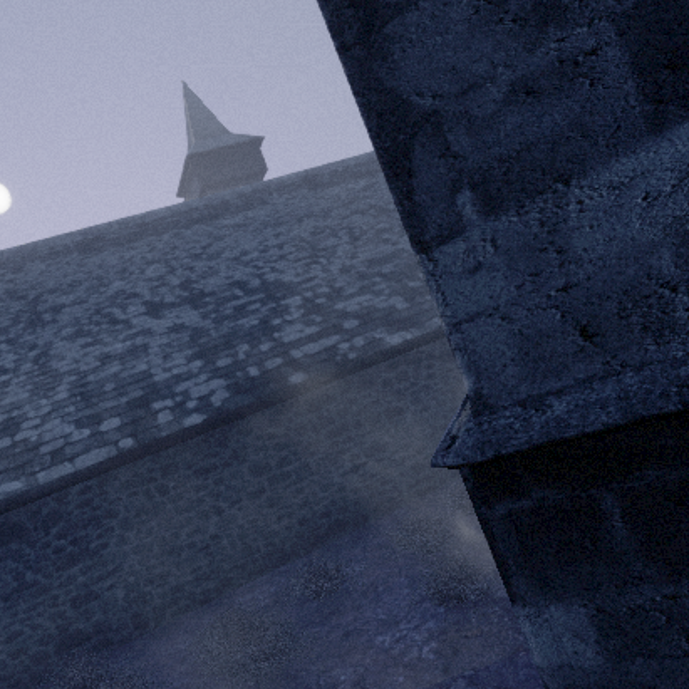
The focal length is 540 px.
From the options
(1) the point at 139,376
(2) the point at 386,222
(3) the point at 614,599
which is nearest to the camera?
(3) the point at 614,599

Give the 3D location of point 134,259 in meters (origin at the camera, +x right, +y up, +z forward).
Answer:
(-5.49, 2.18, 13.74)

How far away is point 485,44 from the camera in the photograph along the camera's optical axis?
2201mm

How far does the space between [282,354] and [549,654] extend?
835 centimetres

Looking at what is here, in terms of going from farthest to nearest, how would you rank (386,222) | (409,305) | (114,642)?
(386,222) > (409,305) > (114,642)

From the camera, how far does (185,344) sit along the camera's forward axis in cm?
1050

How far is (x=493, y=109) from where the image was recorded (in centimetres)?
221

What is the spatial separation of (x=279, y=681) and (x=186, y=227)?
12.8m

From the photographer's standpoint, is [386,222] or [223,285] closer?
[223,285]

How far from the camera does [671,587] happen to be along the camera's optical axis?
2.08 meters

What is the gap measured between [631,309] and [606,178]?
472 millimetres

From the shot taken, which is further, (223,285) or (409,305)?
(223,285)

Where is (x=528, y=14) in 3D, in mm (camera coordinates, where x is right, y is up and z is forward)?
(627, 1141, 2145)

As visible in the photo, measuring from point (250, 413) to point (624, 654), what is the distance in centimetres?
749

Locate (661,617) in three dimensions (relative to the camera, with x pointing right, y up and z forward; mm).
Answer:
(1199, -1055, 2103)

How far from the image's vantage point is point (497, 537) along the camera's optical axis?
2284 mm

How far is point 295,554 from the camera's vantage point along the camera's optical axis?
9148mm

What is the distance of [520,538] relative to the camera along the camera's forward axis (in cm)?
224

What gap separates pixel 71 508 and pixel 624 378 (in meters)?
8.25

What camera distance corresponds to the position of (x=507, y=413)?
88.5 inches

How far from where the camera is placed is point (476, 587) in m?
5.62

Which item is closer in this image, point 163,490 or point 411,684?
point 411,684

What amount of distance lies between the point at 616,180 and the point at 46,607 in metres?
9.02
